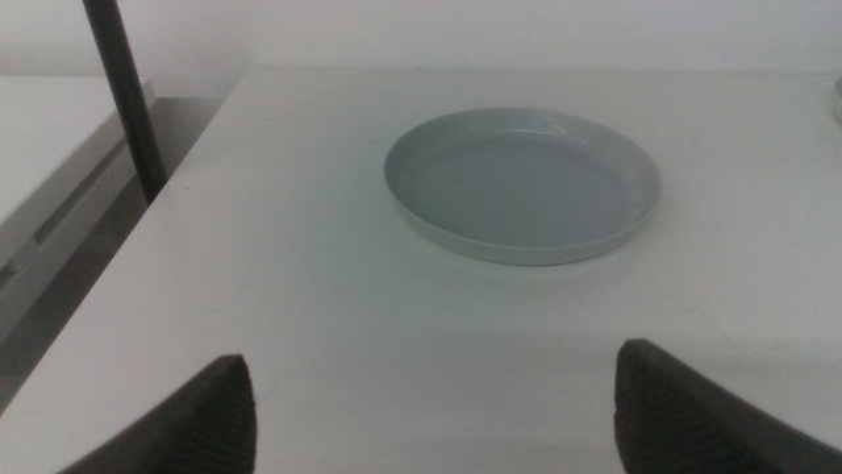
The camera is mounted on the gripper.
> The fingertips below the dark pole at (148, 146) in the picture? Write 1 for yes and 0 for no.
1
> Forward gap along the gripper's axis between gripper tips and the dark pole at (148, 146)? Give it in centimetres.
32.5
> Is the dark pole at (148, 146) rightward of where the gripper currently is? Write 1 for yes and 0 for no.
0
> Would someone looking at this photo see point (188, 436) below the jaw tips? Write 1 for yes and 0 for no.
1
